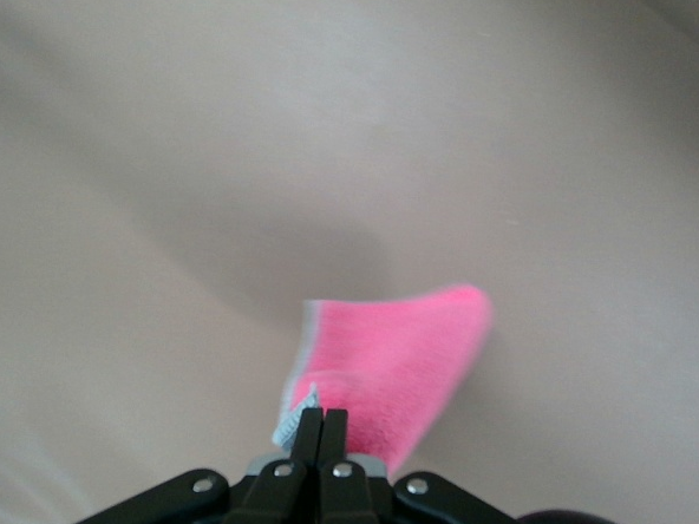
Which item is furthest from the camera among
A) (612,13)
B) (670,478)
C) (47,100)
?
(47,100)

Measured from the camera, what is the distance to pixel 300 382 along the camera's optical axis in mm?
202

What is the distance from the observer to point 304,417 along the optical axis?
0.150 metres

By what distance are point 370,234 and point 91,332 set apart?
358 millimetres

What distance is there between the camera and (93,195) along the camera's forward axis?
0.535 meters

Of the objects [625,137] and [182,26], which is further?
[182,26]

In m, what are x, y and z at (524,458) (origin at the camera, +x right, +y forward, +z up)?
(0.198, 0.506, -0.222)

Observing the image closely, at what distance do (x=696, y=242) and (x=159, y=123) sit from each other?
1.943 feet

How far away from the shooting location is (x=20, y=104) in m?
0.534

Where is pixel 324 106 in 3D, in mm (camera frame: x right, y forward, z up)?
(-27, 495, 167)

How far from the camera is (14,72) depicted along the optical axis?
0.531 m

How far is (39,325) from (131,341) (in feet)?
0.399

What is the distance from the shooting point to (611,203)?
471 mm

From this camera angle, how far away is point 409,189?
49.3 centimetres

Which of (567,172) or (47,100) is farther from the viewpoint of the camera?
(47,100)

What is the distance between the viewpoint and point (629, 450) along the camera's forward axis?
491 mm

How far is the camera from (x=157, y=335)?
54.3cm

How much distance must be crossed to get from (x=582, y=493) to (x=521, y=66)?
472 mm

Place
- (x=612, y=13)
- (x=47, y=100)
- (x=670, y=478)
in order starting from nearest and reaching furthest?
(x=612, y=13), (x=670, y=478), (x=47, y=100)

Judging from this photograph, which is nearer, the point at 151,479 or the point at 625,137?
the point at 625,137

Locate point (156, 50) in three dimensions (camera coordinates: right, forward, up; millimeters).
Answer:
(-214, 510, 235)

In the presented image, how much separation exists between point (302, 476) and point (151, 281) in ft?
1.561

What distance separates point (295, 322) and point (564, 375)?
30.5cm
